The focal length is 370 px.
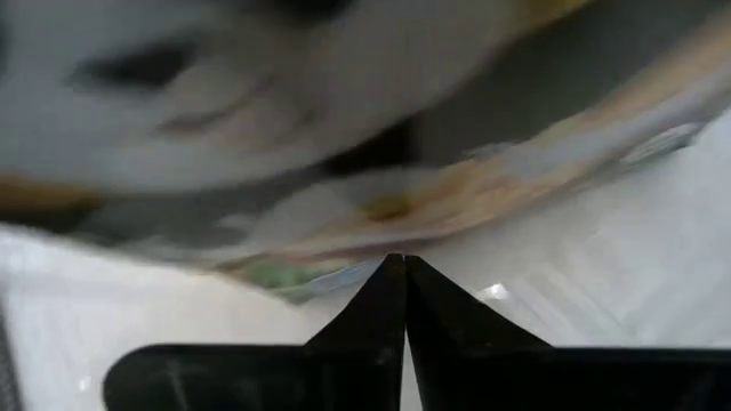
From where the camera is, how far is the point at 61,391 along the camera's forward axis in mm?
174

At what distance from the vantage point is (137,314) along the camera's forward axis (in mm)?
177

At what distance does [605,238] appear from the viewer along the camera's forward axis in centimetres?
13.6

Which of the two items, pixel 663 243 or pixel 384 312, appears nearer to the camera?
pixel 384 312

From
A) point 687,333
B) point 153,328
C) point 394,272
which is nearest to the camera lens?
point 394,272

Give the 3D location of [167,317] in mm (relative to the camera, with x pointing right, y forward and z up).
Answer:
(-95, 172, -51)

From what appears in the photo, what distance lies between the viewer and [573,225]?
0.459ft

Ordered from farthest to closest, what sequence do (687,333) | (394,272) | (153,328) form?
(153,328), (687,333), (394,272)

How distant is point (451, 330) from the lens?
6.4 cm

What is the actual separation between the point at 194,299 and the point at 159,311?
2.0 centimetres

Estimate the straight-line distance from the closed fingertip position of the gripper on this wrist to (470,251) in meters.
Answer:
0.049

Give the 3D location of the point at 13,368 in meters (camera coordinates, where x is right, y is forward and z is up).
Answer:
(-0.179, 0.184, -0.080)

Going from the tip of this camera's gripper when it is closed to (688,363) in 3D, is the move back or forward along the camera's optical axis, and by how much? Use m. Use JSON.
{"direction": "back", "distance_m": 0.075}

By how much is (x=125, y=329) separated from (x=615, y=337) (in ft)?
0.683

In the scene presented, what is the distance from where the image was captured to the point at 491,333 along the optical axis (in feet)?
0.202

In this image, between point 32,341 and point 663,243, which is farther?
point 32,341

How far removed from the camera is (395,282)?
3.34 inches

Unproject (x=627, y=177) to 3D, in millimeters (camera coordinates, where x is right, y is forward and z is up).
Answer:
(98, 141, 12)

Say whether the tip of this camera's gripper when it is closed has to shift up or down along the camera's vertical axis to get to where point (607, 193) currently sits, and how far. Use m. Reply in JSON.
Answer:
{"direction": "up", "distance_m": 0.024}

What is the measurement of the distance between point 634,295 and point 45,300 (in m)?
0.273

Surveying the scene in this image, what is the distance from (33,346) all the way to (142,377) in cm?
21.9

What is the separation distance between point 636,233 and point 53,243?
28.5cm

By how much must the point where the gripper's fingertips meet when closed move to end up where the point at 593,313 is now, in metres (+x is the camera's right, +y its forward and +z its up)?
(0.068, 0.020, -0.018)

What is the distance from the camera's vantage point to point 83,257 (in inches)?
7.75

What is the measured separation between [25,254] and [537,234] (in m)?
0.269

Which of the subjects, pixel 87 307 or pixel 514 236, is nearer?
pixel 514 236

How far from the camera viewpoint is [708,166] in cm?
13.4
